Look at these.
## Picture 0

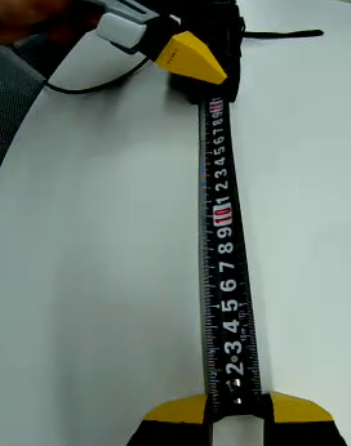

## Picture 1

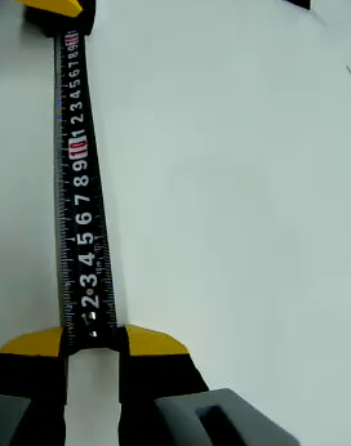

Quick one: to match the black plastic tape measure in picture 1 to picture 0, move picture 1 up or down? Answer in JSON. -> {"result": "down"}
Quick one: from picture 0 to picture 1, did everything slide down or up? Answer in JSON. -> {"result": "up"}
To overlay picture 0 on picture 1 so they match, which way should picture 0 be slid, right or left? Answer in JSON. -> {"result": "left"}
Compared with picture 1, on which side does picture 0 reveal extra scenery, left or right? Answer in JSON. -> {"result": "left"}
